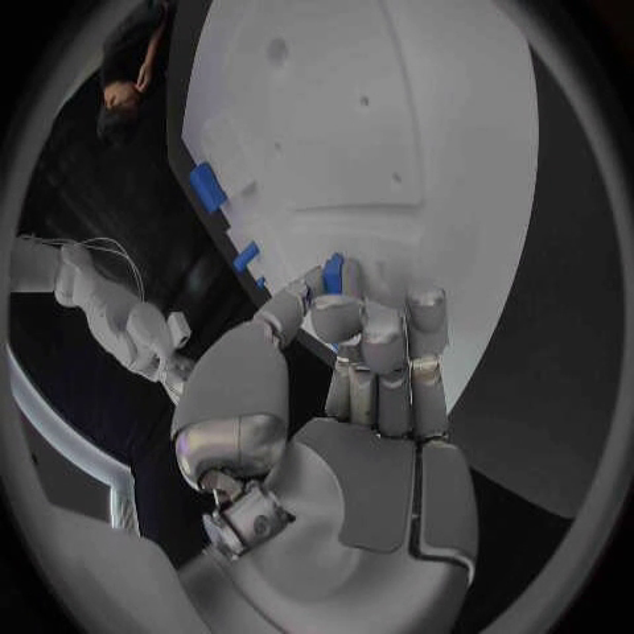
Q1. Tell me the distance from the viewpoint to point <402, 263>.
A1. 3.9 inches

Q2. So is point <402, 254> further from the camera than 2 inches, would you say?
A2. yes

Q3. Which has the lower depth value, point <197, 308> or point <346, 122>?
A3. point <346, 122>

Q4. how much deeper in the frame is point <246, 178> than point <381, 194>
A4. 2.9 inches

